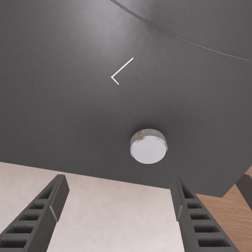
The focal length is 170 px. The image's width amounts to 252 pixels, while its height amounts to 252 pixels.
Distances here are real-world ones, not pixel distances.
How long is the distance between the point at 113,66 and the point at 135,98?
76mm

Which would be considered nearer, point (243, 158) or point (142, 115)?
point (142, 115)

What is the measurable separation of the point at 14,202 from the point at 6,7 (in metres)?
0.559

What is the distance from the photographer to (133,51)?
0.998ft

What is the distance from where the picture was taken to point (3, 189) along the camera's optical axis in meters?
0.608

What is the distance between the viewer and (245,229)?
2.111 meters

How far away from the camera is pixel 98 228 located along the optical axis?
22.55 inches

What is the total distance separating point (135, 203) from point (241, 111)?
19.97 inches

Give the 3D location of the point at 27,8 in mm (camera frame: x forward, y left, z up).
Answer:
(275, 151, 182)

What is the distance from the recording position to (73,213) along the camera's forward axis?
1.948ft

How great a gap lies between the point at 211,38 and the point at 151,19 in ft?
0.354

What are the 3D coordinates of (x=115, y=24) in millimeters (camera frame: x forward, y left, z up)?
(283, 17, 165)

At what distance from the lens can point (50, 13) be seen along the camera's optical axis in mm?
277

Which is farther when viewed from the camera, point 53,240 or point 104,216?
point 104,216

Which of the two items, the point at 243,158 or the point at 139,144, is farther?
the point at 243,158

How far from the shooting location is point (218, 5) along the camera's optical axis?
10.37 inches

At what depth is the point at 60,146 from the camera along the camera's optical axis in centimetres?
43.0
